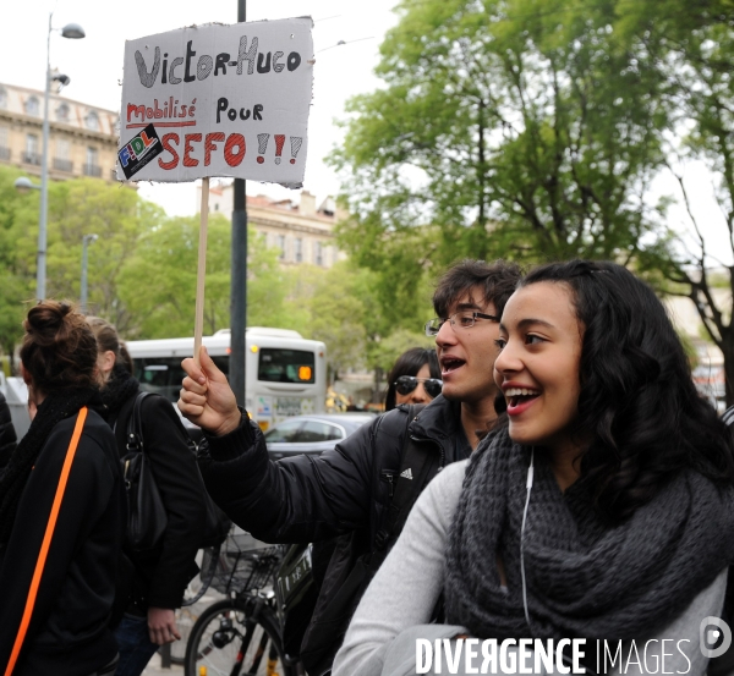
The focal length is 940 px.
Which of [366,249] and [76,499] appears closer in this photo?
[76,499]

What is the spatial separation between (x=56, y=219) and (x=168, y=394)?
22.1 metres

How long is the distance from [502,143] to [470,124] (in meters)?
0.83

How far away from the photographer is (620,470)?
5.47 feet

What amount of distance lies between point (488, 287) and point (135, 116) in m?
1.20

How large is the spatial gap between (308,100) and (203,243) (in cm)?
57

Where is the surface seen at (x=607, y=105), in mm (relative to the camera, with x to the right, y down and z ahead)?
(4293, -4151, 16781)

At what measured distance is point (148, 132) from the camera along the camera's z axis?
9.40 ft

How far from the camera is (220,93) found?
2.80 metres

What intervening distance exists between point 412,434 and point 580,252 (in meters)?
16.3

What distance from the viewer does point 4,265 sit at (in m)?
42.5

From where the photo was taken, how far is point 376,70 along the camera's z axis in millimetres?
21234

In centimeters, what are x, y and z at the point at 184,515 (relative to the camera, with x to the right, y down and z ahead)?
(-68, 66, 347)

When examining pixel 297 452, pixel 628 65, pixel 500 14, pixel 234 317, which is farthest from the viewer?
pixel 500 14

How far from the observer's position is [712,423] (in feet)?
5.86

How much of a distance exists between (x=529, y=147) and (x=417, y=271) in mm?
4300

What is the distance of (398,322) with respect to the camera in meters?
23.7

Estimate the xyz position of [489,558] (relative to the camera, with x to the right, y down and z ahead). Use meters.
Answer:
(0.21, 0.38, 1.64)

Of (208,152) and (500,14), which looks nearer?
(208,152)

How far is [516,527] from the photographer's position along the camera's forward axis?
165cm

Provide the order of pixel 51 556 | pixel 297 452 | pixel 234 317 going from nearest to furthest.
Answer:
pixel 51 556 → pixel 234 317 → pixel 297 452

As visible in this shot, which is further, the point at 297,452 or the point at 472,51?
the point at 472,51

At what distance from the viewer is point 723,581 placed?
1630 mm
